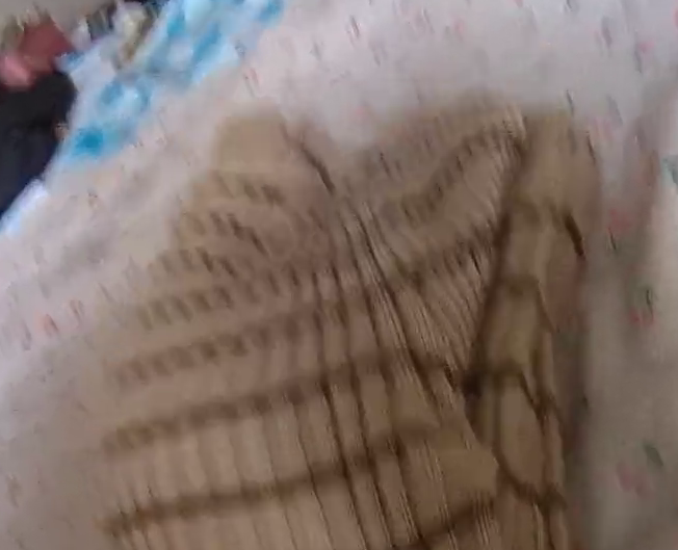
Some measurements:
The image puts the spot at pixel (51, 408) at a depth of 51.8 centimetres.
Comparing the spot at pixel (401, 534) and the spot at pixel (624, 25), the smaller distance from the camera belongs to the spot at pixel (401, 534).
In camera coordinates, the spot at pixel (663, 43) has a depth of 28.1 centimetres.
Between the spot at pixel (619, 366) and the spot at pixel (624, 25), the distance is 17.0 centimetres.
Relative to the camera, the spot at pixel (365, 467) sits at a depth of 20.8 centimetres.
